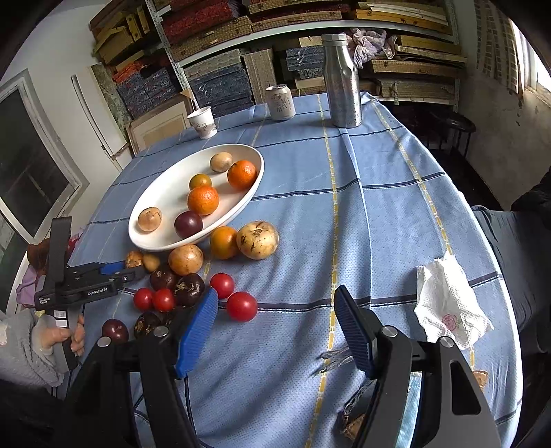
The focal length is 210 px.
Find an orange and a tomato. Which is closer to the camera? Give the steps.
Orange: pixel (203, 200), depth ≈ 27.2 cm
Tomato: pixel (241, 307), depth ≈ 18.4 cm
Compare the depths: 18.4 < 27.2
Answer: tomato
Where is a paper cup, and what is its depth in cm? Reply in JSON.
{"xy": [201, 120], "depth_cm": 49.6}
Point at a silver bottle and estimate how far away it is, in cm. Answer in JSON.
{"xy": [339, 70], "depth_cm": 30.3}
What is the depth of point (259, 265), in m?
0.239
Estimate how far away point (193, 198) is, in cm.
27.2
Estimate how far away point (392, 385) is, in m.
0.045
